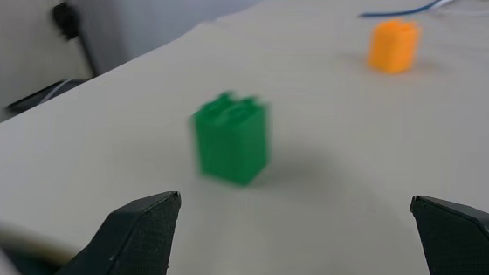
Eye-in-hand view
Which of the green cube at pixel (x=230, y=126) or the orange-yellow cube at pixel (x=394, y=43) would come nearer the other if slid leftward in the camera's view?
the orange-yellow cube

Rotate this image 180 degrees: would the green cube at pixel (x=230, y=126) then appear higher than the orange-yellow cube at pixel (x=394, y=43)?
yes

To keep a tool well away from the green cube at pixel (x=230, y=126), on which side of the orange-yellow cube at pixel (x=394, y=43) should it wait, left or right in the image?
right

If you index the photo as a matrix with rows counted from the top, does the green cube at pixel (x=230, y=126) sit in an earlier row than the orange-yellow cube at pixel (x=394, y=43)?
no

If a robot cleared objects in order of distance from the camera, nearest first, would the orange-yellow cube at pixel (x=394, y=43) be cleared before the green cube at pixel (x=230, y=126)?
no

